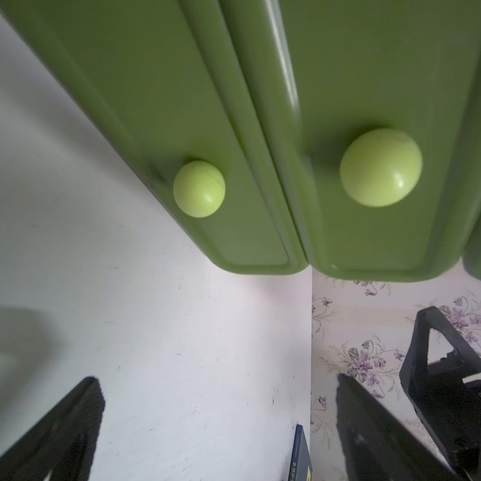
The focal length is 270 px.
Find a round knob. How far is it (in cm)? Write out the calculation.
Location: (381, 164)
Endpoints: (364, 133), (397, 200)
Apparent size = √((397 - 364)² + (200 - 133)²) = 75 px
Real size ≈ 2.4 cm
Depth = focal length · real size / apparent size = 270 · 2.4 / 75 = 8.6 cm
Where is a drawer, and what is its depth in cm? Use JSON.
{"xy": [167, 104], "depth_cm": 9.9}
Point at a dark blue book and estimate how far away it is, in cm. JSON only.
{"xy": [301, 458], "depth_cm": 43.1}
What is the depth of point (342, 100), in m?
0.09
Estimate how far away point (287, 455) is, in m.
0.39
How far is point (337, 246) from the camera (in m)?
0.14
